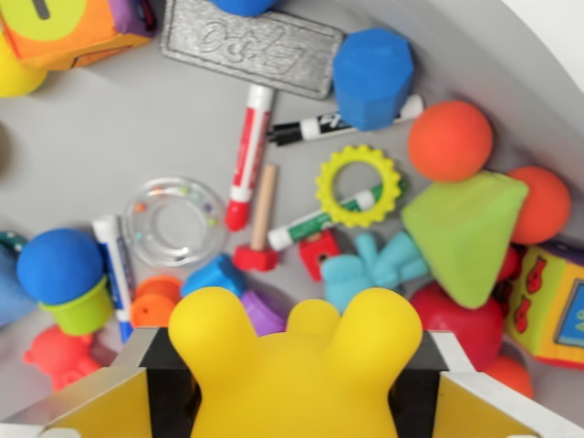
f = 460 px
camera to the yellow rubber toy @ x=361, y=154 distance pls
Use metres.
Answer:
0.371 metres
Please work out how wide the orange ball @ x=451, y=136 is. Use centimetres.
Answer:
5.8 centimetres
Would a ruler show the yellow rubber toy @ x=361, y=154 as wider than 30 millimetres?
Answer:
yes
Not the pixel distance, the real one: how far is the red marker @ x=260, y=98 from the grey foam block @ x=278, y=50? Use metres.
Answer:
0.038 metres
